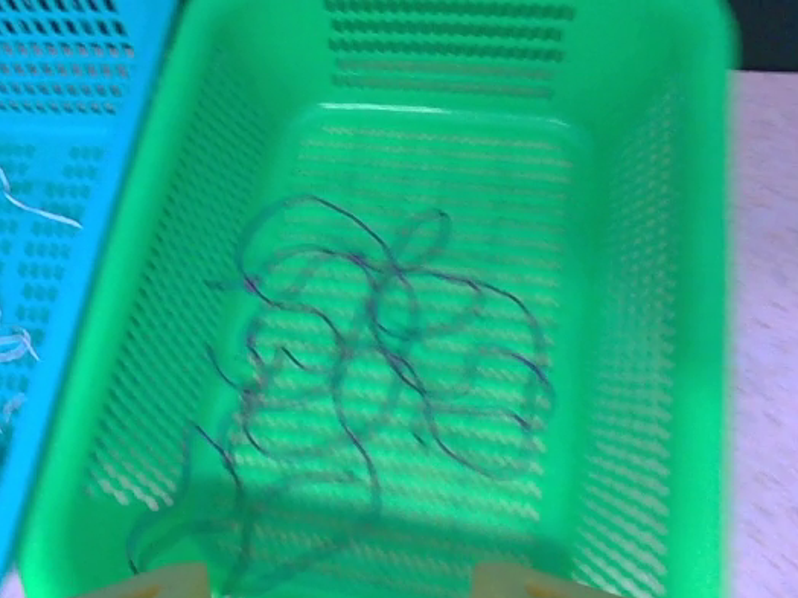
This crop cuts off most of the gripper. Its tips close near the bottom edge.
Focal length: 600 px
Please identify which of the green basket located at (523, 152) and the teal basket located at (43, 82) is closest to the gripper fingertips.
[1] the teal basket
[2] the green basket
2
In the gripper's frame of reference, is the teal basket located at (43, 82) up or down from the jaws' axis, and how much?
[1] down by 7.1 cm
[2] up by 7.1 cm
2
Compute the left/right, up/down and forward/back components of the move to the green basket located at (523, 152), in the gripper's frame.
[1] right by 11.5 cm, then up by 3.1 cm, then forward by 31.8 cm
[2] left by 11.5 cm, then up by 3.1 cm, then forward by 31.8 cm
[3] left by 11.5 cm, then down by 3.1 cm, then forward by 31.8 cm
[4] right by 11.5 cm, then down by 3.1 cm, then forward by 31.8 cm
1
